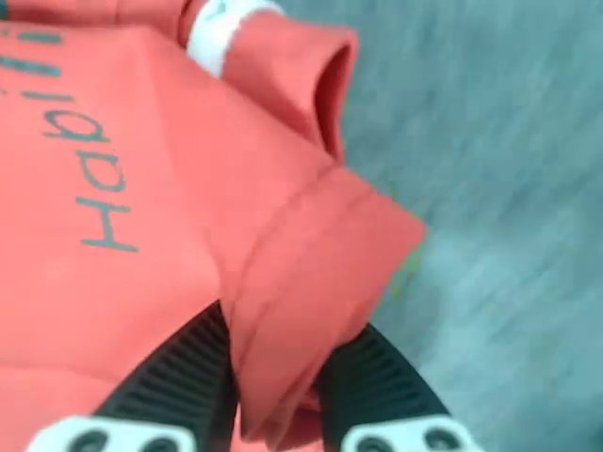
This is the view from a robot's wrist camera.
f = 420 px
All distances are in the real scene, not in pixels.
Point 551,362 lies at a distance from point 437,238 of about 7.0 cm.
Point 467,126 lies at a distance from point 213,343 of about 9.4 cm.
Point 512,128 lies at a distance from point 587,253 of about 5.3 cm.
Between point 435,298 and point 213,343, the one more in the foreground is point 213,343.
